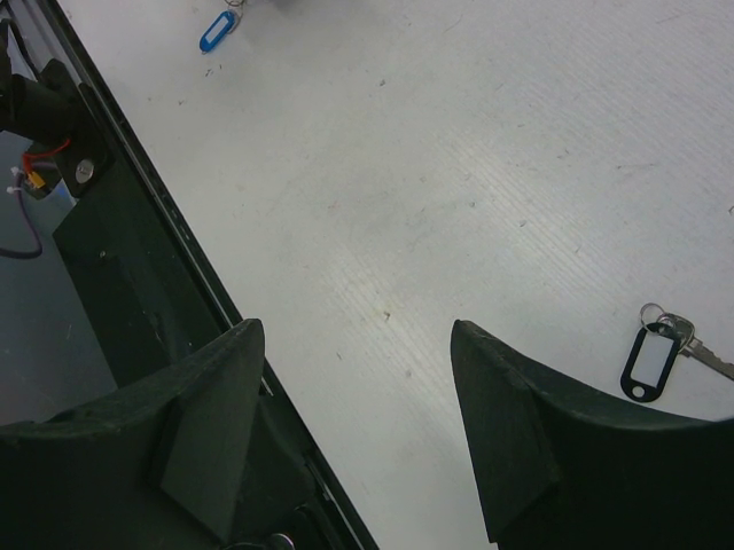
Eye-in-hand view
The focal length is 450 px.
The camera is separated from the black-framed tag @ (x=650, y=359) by 10 in.
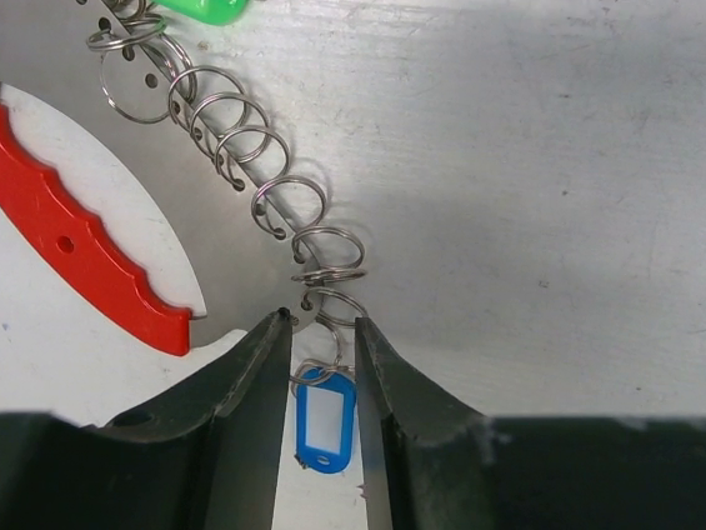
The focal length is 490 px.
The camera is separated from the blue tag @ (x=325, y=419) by 7 in.
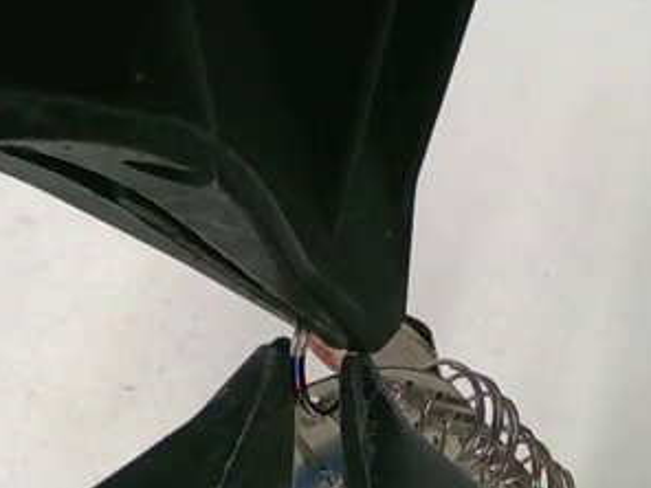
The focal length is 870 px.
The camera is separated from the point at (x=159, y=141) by 3 in.
